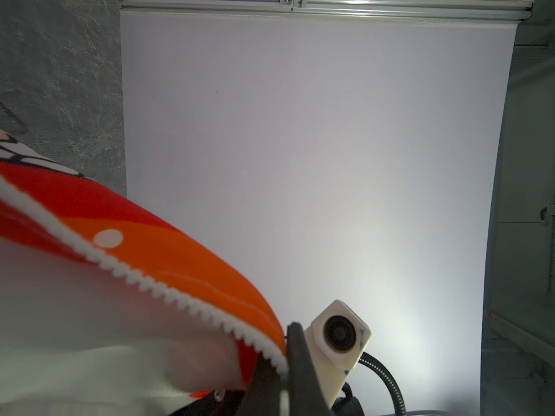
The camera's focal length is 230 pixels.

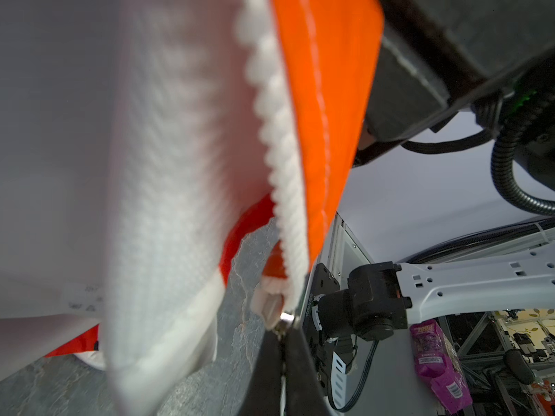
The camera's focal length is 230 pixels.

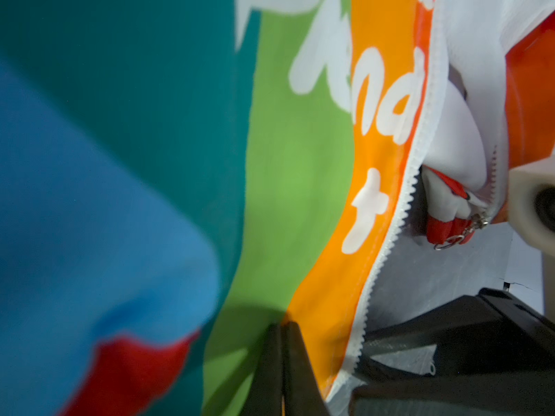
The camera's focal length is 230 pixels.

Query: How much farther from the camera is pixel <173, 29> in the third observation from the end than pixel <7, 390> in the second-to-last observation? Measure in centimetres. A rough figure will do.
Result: 39 centimeters
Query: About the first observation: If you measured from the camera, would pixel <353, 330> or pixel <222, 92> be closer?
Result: pixel <353, 330>
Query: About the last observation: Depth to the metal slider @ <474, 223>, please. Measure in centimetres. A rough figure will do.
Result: about 17 centimeters
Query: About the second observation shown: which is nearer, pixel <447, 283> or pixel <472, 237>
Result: pixel <447, 283>
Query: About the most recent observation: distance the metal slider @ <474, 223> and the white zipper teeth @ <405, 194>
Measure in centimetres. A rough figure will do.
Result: about 11 centimeters
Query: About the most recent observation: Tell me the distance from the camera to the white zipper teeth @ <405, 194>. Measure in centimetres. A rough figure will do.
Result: about 10 centimeters
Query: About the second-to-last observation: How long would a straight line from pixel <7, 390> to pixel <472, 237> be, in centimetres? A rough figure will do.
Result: about 77 centimeters
